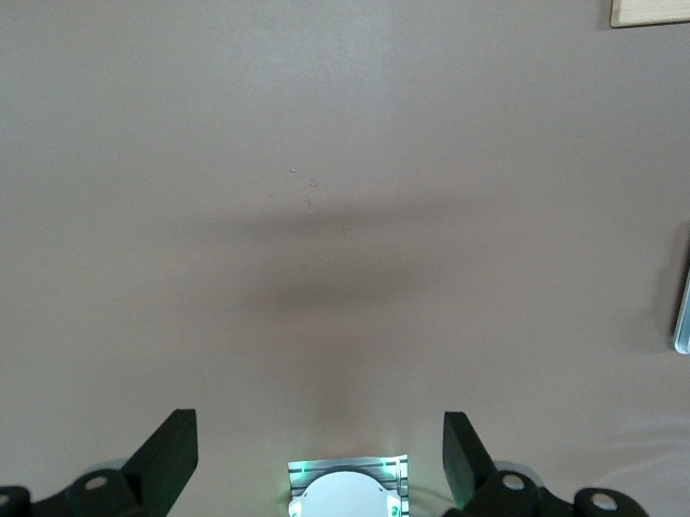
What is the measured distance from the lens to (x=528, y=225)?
55.3cm

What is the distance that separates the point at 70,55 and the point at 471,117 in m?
0.471

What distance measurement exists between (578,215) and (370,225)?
0.908ft

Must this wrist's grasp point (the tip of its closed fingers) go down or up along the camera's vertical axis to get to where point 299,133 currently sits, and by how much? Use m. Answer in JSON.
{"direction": "up", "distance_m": 0.220}

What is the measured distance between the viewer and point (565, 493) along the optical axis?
2.358 ft

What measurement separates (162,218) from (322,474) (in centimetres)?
48.0

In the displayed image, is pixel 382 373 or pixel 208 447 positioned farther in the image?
pixel 208 447

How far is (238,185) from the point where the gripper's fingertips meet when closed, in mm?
416

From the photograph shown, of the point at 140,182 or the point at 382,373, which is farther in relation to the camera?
the point at 382,373

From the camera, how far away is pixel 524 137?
1.688 feet

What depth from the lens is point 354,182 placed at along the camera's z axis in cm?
52.8

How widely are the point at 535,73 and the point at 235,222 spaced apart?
409mm

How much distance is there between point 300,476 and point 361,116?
0.572m

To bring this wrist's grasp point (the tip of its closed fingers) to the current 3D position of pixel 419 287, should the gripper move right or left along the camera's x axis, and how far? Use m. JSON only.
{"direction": "right", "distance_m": 0.109}

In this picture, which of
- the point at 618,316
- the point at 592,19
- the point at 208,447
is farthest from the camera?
the point at 208,447

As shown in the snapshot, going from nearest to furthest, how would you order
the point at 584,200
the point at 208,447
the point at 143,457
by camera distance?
the point at 143,457, the point at 584,200, the point at 208,447

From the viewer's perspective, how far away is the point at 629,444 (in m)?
0.685

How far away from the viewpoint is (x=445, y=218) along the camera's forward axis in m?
0.547

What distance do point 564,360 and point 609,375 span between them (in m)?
0.081

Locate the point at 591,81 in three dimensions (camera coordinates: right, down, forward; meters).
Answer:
(0.290, -0.218, 0.495)

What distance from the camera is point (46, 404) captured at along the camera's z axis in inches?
24.76

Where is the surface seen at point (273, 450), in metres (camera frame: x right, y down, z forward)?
(-0.121, 0.303, 0.671)

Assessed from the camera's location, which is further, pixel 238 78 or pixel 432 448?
pixel 432 448

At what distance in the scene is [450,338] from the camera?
60.8 cm

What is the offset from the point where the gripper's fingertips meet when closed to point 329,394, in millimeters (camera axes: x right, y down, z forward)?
(-19, 138, 472)

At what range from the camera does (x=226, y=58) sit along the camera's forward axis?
47.6 centimetres

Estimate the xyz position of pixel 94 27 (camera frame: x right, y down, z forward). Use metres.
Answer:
(-0.284, -0.263, 0.462)
